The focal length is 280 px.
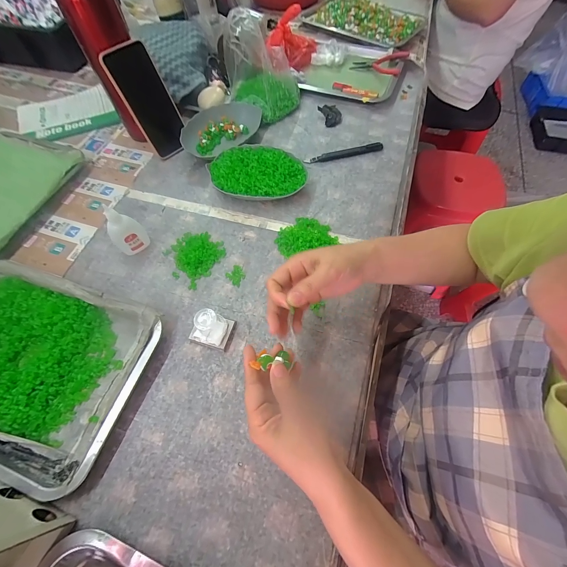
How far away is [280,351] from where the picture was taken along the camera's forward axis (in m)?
0.282

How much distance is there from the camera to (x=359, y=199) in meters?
0.468

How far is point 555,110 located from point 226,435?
2.239 m

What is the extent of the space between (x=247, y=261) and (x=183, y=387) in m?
0.192

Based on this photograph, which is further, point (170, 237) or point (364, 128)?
point (364, 128)

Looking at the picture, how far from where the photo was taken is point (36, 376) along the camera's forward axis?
1.079ft

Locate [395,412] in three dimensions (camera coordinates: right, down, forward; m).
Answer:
(0.153, 0.176, 0.377)

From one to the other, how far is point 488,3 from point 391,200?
0.710 m

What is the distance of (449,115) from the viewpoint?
978 millimetres

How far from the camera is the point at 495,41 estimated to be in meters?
0.779

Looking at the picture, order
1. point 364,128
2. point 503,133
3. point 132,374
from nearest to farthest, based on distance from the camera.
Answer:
point 132,374, point 364,128, point 503,133

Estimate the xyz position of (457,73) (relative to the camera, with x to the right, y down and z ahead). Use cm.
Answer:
(55.1, -66.5, 87.2)

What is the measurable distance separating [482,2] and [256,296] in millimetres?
978

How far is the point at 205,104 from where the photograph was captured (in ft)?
1.893

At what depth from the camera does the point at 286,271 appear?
0.957 ft

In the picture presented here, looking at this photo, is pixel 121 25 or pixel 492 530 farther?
pixel 121 25

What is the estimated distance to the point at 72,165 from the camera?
0.478 metres

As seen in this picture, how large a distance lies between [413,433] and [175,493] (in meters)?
0.280

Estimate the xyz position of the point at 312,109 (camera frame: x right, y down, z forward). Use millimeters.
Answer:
(60, -365, 579)

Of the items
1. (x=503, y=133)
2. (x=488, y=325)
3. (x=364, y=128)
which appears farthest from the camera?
(x=503, y=133)

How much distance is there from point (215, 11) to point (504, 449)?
0.904m

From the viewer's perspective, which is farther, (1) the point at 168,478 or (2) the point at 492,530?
(1) the point at 168,478

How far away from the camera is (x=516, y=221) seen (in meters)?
0.282
